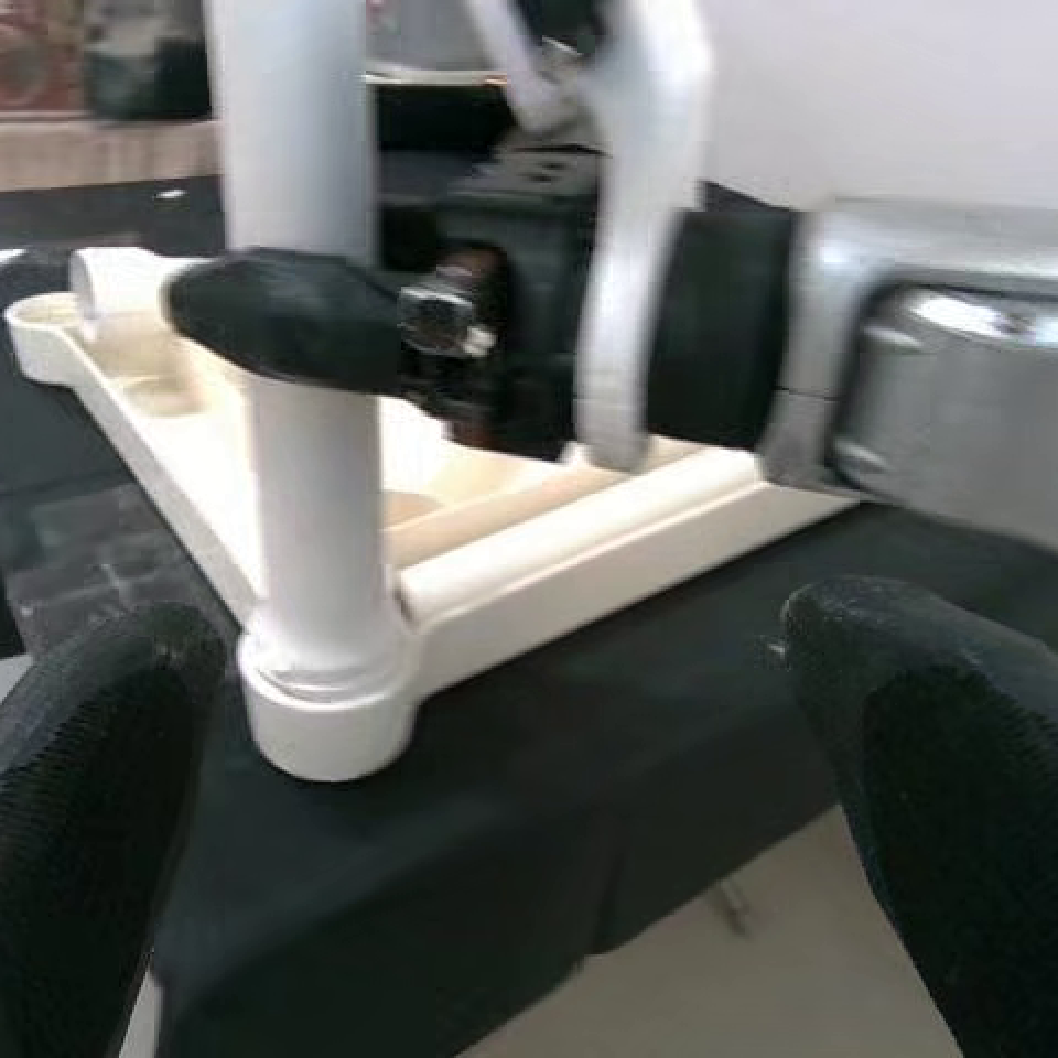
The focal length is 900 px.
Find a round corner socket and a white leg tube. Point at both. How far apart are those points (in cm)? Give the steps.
Round corner socket: at (344, 737), depth ≈ 25.8 cm
White leg tube: at (327, 649), depth ≈ 24.7 cm
Difference in the image plane ≈ 2.7 cm
Depth difference = 25.8 − 24.7 = 1.1 cm
Distance = √(difference in the image plane² + depth difference²) = √(2.7² + 1.1²) = 2.9 cm
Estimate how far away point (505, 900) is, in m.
0.286
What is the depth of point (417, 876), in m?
0.267
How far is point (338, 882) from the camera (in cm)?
25.7
